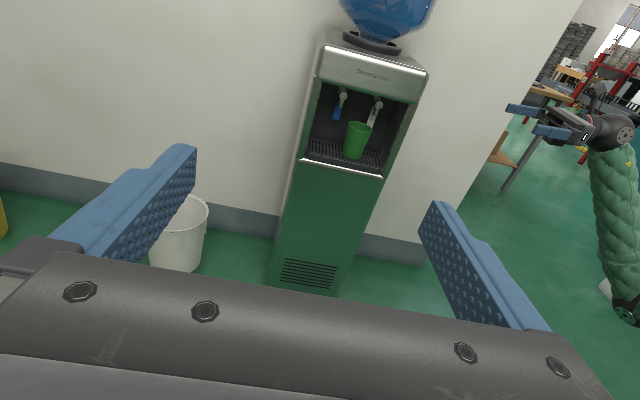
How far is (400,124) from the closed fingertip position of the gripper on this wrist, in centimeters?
85.3

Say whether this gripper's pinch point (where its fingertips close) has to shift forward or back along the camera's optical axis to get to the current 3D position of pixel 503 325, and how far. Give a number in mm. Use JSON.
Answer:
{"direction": "back", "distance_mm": 58}

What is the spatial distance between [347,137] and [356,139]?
1.29 inches

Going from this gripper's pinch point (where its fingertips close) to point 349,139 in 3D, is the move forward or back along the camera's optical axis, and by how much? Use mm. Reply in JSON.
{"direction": "forward", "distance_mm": 820}

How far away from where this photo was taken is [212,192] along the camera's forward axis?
1.463m

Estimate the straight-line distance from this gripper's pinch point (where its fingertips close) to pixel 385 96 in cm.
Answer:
81.0

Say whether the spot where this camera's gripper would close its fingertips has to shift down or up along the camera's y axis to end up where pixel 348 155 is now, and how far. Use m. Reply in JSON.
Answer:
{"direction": "up", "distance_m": 0.135}

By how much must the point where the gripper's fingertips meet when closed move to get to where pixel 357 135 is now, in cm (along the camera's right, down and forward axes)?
(11.3, -18.8, 80.0)

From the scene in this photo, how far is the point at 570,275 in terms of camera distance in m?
2.003

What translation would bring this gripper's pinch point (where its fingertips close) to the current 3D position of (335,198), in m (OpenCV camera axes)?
(0.054, -0.001, 0.927)

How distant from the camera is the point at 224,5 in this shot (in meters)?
1.048

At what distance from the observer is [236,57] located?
1.138m

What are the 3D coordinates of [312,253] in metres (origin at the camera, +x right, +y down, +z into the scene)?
(-0.029, 0.204, 1.224)

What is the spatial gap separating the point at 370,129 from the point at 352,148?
0.081 meters

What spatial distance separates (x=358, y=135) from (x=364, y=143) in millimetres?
39

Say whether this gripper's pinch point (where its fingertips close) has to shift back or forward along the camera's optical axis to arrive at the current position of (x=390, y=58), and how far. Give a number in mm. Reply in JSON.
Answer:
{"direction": "forward", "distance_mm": 713}

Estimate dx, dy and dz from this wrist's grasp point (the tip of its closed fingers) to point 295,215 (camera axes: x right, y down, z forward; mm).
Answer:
(-84, 58, 969)

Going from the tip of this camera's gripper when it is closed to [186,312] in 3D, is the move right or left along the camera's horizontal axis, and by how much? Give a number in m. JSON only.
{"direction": "left", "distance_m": 0.021}

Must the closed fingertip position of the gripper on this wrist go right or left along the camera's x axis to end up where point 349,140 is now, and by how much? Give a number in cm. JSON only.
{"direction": "right", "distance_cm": 9.2}

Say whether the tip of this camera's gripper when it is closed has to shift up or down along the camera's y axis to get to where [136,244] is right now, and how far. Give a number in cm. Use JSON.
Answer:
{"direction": "down", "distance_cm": 1.7}
